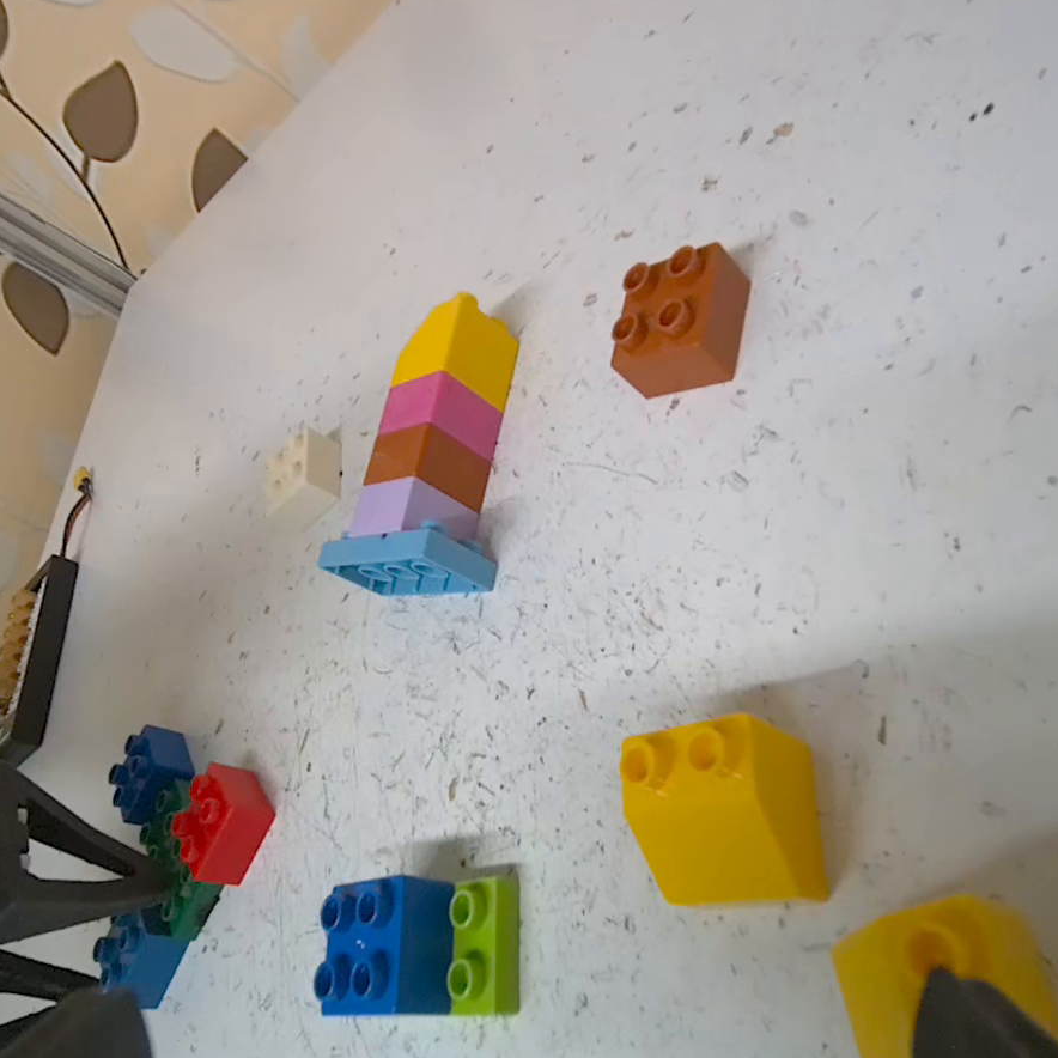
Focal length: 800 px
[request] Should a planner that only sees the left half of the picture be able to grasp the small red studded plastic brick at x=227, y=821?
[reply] Yes.
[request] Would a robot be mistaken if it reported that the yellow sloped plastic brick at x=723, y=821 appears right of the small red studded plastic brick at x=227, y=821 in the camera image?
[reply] No.
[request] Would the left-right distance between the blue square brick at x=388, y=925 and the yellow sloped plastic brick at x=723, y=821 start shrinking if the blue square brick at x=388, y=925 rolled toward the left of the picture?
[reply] No.
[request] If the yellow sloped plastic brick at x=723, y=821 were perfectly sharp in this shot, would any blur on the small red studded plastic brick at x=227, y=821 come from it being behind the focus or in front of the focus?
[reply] Behind the focus.
